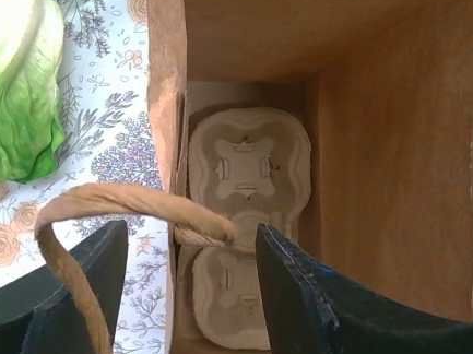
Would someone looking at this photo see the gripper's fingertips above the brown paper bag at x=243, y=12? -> nope
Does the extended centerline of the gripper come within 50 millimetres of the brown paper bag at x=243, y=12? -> yep
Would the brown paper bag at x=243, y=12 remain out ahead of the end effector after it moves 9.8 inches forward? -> nope
